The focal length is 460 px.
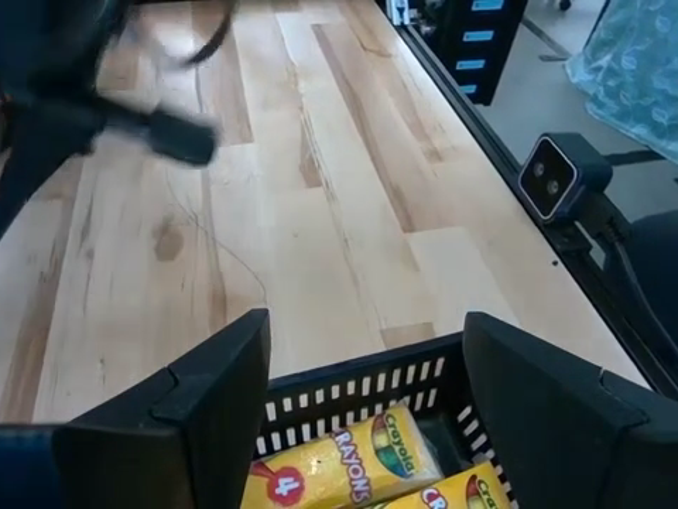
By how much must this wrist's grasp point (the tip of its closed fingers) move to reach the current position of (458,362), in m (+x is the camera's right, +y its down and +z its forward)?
(0.046, 0.028, 0.095)

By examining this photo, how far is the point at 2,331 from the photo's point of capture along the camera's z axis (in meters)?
0.246

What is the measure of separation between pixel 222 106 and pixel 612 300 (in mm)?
339

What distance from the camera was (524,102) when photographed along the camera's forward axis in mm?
2107

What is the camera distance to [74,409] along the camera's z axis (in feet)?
0.723

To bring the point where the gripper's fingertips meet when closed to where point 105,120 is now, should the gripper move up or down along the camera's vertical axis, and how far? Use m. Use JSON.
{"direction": "up", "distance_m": 0.083}

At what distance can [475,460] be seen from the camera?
0.687 feet

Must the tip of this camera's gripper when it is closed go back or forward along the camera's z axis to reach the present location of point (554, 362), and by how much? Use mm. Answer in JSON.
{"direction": "back", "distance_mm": 32}

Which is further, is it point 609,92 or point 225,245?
point 609,92

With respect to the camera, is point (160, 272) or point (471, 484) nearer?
point (471, 484)

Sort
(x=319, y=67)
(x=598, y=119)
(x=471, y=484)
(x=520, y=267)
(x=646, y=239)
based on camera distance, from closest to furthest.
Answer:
(x=471, y=484)
(x=520, y=267)
(x=319, y=67)
(x=646, y=239)
(x=598, y=119)

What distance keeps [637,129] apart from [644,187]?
38.5 centimetres

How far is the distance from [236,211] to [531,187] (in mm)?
206

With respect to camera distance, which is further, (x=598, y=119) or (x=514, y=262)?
(x=598, y=119)

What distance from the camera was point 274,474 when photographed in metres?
0.184

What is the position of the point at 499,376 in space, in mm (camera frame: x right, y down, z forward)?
(31, 24, 89)

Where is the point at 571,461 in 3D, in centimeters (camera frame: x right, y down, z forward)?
(3.4, 3.1, 6.8)

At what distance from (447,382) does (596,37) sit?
240.5 cm

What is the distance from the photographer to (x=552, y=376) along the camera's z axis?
73mm

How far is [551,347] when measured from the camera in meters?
0.086

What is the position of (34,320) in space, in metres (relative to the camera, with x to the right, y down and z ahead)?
(-0.173, 0.037, 0.252)

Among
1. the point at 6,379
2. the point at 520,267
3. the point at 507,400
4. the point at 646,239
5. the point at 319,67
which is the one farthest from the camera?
the point at 646,239

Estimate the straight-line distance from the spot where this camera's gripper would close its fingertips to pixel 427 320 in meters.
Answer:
0.165

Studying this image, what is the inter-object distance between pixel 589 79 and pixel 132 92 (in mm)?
2299

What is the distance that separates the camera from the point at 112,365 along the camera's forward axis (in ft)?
0.778

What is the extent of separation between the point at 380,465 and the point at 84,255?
22.2 cm

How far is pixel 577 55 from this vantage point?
7.347ft
